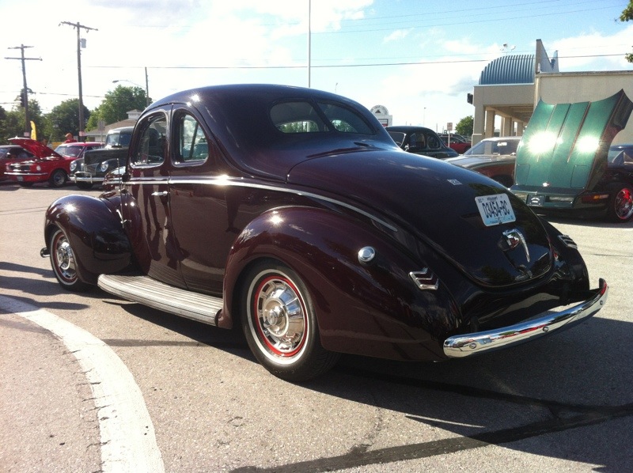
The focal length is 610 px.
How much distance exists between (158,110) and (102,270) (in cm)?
152

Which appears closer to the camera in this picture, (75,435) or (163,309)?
(75,435)

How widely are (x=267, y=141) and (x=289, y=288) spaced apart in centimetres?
118

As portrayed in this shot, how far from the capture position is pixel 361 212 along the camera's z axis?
137 inches

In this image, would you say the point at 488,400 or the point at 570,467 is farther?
the point at 488,400

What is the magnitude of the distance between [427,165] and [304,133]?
38.4 inches

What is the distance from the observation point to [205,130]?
444cm

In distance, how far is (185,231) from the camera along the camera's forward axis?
4.50 meters

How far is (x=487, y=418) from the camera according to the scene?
10.6 ft

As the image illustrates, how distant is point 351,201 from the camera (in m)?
3.53

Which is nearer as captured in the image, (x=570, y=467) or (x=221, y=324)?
(x=570, y=467)

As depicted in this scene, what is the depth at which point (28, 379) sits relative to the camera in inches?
152

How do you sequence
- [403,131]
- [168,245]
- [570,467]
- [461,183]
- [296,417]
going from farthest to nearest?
1. [403,131]
2. [168,245]
3. [461,183]
4. [296,417]
5. [570,467]

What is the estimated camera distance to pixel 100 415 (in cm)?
332

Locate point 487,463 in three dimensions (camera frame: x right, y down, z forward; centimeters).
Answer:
(77, 102, 276)

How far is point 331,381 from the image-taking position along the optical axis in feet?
12.3

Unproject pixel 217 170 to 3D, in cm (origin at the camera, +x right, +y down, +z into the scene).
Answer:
(-69, -46, 428)

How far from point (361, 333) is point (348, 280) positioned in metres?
0.29

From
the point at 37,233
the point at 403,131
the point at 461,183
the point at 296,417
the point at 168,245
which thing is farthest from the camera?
the point at 403,131

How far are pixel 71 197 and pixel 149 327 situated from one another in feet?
6.05

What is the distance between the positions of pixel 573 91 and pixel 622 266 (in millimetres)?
25570

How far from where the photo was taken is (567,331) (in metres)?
4.56

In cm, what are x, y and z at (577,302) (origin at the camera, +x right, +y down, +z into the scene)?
(163, 41, 383)
